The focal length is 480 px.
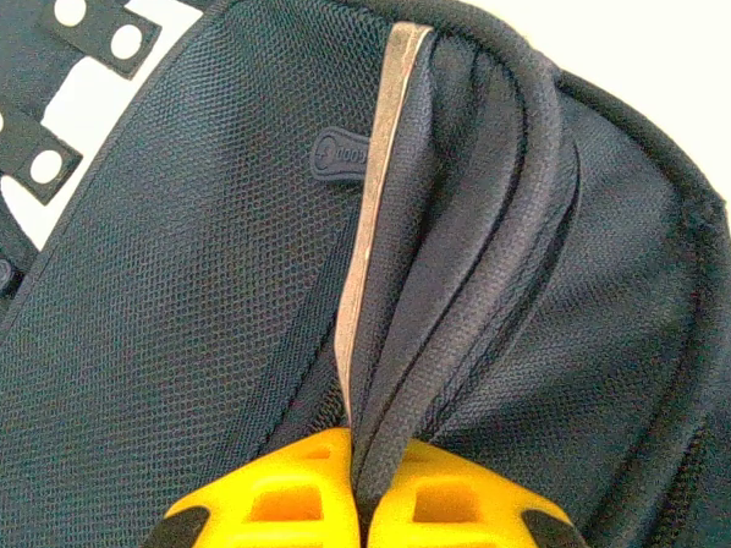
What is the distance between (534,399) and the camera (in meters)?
0.101

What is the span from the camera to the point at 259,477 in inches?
2.81

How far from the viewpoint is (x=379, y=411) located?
0.239 feet

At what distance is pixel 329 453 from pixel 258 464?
0.012 meters

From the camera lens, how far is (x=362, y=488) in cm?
6.8

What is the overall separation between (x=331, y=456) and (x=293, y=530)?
22 mm

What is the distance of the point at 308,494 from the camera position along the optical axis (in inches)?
2.79

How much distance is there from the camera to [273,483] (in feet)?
0.233

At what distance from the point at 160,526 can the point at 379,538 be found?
28 millimetres

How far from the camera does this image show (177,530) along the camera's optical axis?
58 millimetres

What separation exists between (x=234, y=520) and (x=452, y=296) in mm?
42

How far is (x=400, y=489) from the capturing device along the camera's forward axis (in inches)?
2.73

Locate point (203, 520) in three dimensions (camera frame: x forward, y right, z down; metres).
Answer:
(0.061, -0.021, 0.032)

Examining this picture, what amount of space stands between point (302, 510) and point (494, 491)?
2.8 centimetres

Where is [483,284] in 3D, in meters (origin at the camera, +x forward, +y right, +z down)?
(0.070, 0.017, 0.002)

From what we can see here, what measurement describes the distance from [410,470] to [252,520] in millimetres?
25

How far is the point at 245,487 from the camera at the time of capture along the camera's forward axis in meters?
0.069

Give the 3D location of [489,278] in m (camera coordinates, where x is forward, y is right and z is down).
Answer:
(0.070, 0.018, 0.001)
